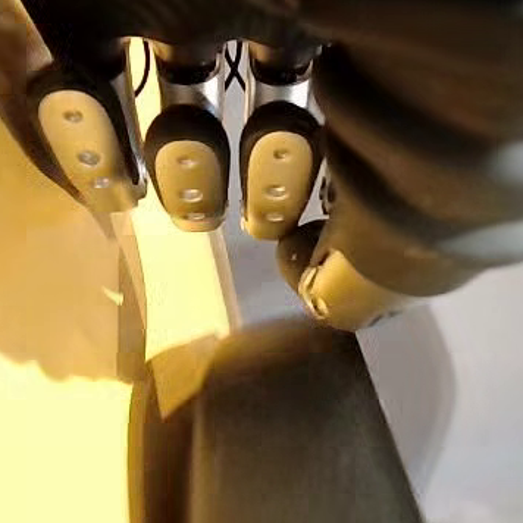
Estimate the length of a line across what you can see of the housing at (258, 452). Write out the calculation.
Physical size ~ 6.6 cm
Endpoints: (131, 452), (397, 452)
Apparent size = 397 - 131 = 266 px
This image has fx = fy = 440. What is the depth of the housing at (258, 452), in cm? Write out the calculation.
Distance = focal length * physical size / apparent size = 440 * 6.6 / 266 = 10.9 cm
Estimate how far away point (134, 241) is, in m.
0.114
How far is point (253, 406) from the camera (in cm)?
12.6
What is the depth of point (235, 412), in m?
0.129
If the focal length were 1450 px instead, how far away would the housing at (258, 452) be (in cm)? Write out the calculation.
Distance = focal length * physical size / apparent size = 1450 * 6.6 / 266 = 36.0 cm
